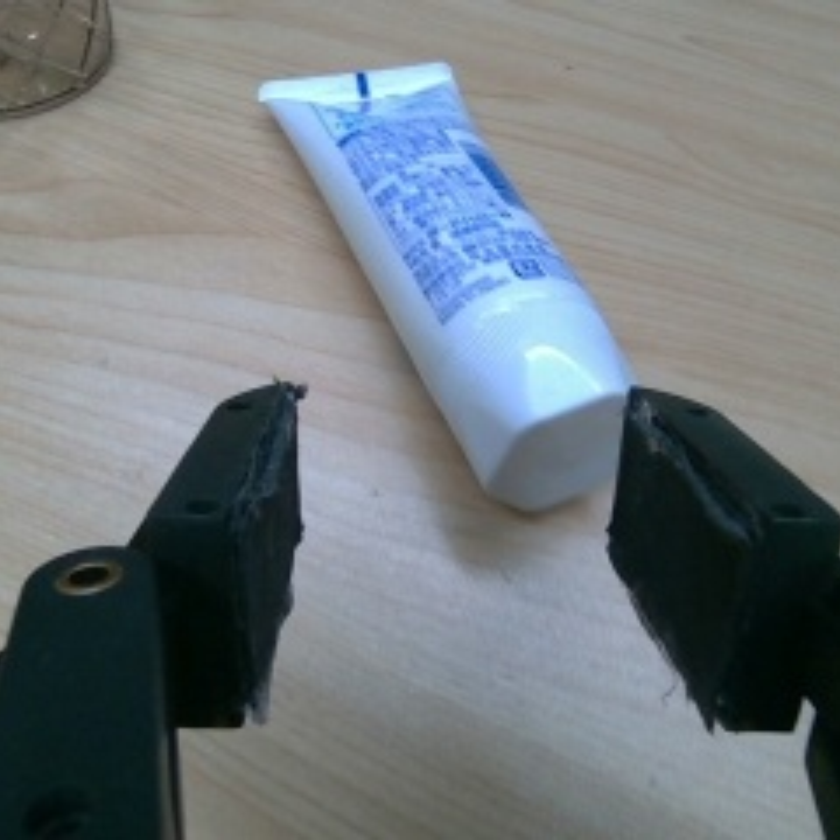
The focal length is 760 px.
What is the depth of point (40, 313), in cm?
19.2
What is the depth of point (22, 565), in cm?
15.6
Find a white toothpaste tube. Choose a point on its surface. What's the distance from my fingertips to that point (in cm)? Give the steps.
Where the fingertips would meet: at (457, 463), depth ≈ 11.2 cm
White toothpaste tube: at (526, 372), depth ≈ 14.1 cm
Forward = object depth - fingertip depth = 14.1 - 11.2 = 2.9 cm
Right of the fingertips ≈ 1.5 cm
Down from the fingertips ≈ -1.5 cm
Total distance = √(forward² + right² + down²) = √(2.9² + 1.5² + (-1.5)²) = 3.6 cm
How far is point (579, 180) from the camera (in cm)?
23.1
